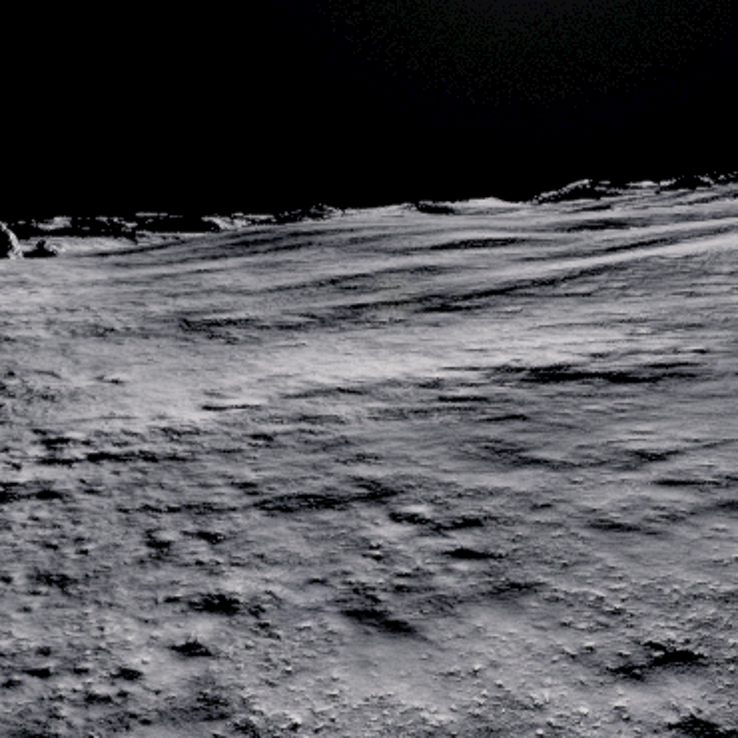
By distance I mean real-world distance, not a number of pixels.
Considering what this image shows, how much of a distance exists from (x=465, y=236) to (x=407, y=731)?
3001 inches

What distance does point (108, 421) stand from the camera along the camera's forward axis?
19936 millimetres

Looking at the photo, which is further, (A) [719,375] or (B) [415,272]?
(B) [415,272]

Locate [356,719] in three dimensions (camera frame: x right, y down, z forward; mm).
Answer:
(-139, 3694, 6398)

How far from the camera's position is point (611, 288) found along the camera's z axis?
1235 inches

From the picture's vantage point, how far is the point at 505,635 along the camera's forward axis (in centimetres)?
745

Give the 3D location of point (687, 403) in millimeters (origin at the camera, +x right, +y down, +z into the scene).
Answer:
(7348, 858, 14874)

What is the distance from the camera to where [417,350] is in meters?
25.9

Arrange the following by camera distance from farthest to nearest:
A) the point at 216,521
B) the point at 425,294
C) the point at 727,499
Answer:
the point at 425,294
the point at 216,521
the point at 727,499

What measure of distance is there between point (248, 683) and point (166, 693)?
973mm

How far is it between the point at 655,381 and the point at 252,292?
1432 inches

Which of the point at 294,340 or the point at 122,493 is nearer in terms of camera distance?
the point at 122,493

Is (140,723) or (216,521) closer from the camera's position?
(140,723)

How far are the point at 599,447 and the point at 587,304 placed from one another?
17.4 meters

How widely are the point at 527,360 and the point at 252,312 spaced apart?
2288 cm

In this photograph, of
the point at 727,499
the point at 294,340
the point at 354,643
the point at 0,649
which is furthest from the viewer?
the point at 294,340

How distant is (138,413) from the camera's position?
2047 cm

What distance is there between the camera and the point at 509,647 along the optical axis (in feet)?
23.7

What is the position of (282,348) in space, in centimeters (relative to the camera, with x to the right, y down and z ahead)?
(-403, -87, 2966)

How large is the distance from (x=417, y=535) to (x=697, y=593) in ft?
13.4

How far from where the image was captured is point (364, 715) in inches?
254

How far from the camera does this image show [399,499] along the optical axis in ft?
38.5

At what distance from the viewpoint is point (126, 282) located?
67261 mm
